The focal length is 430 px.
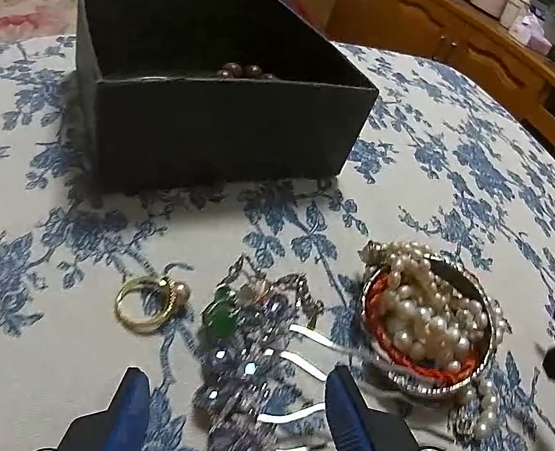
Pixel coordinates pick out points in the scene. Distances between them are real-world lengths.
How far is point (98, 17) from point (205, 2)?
6.7 centimetres

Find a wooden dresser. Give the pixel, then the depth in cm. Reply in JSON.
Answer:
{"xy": [487, 36], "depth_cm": 124.8}

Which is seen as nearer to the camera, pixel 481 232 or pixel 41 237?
pixel 41 237

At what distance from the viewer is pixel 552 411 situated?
16.8cm

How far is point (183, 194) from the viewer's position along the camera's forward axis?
0.628 ft

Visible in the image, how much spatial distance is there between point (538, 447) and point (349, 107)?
180 millimetres

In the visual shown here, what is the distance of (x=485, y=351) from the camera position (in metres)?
0.15

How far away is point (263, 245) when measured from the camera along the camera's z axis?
184mm

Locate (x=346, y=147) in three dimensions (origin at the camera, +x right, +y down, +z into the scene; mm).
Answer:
(36, -40, 217)

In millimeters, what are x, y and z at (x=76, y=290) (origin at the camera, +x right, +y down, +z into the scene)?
(-72, 23, 142)

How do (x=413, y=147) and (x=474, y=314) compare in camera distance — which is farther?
(x=413, y=147)

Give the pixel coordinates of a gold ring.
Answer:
(145, 299)

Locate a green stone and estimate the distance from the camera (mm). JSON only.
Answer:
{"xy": [220, 317], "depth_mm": 136}

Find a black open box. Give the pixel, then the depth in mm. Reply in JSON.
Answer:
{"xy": [218, 99], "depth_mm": 163}

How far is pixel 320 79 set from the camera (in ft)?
0.75

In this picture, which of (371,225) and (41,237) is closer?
(41,237)

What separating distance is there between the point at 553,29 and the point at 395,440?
5.926 ft

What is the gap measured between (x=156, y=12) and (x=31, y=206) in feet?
0.48

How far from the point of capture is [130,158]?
0.548 feet

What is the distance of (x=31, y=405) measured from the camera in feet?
0.36

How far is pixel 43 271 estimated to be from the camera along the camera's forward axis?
14.3cm
